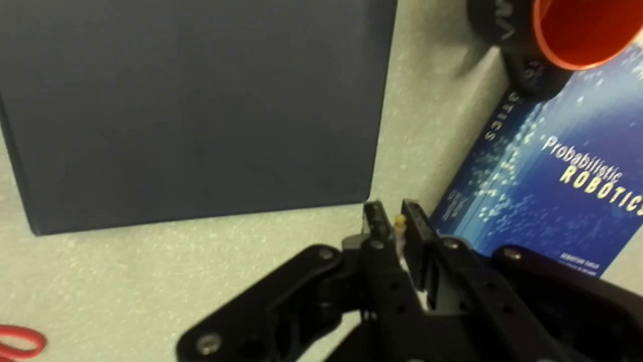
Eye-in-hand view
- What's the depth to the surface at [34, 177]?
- About 9.9 in.
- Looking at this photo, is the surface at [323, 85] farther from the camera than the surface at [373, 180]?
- Nope.
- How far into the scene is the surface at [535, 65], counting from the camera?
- About 10.7 in.
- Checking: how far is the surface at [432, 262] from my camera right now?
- About 5.0 in.
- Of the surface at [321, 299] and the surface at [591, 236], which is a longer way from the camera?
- The surface at [591, 236].
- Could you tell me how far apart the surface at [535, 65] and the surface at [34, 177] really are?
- About 14.3 in.
